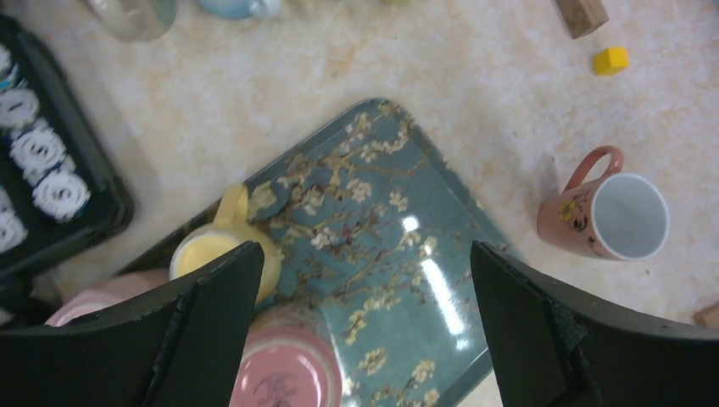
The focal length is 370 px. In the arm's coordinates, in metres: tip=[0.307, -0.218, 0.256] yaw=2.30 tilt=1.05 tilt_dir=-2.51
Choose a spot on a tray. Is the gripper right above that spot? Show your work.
Tray: pixel (373, 218)
Where the gripper would land: (328, 260)
Offset right in the image ≈ 0.048 m
Offset up in the image ≈ 0.044 m
Image right, in the arm's axes = (cos(yaw), sin(yaw)) = (cos(2.30), sin(2.30)) = (-0.666, 0.746)
Image up, in the arm's axes = (-sin(yaw), cos(yaw)) = (-0.746, -0.666)
Move = offset right * image right + offset up * image up = 0.048 * (-0.666, 0.746) + 0.044 * (-0.746, -0.666) = (-0.065, 0.007) m
Goal = tip + move = (0.307, -0.218) + (-0.065, 0.007) = (0.242, -0.211) m
Distance to move = sqrt((-0.065)^2 + 0.007^2) = 0.065 m
Lined up (within 0.02 m)? 0.065 >= 0.02, so no
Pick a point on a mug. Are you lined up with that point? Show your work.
Mug: pixel (620, 220)
Where the gripper would land: (328, 260)
Offset right in the image ≈ 0.292 m
Offset up in the image ≈ 0.040 m
Image right, in the arm's axes = (cos(yaw), sin(yaw)) = (cos(2.30), sin(2.30)) = (-0.666, 0.746)
Image up, in the arm's axes = (-sin(yaw), cos(yaw)) = (-0.746, -0.666)
Move = offset right * image right + offset up * image up = 0.292 * (-0.666, 0.746) + 0.040 * (-0.746, -0.666) = (-0.224, 0.191) m
Goal = tip + move = (0.307, -0.218) + (-0.224, 0.191) = (0.083, -0.027) m
Distance to move = sqrt((-0.224)^2 + 0.191^2) = 0.294 m
Lined up (within 0.02 m)? 0.294 >= 0.02, so no
